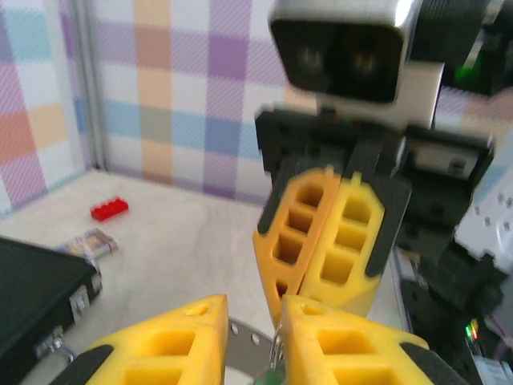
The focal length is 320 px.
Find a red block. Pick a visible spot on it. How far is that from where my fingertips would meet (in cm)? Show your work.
Where the fingertips would meet: at (254, 312), depth ≈ 9.3 cm
Red block: at (116, 206), depth ≈ 62.0 cm
Forward = object depth - fingertip depth = 62.0 - 9.3 = 52.7 cm
Right of the fingertips ≈ -26.8 cm
Down from the fingertips ≈ -1.0 cm
Distance = √(forward² + right² + down²) = √(52.7² + (-26.8)² + (-1.0)²) = 59.1 cm
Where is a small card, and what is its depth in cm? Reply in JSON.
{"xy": [93, 245], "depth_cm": 51.0}
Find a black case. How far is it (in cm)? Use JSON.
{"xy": [49, 286], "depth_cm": 36.7}
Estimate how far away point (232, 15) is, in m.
0.63
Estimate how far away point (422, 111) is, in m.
0.13
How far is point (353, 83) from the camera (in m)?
0.11
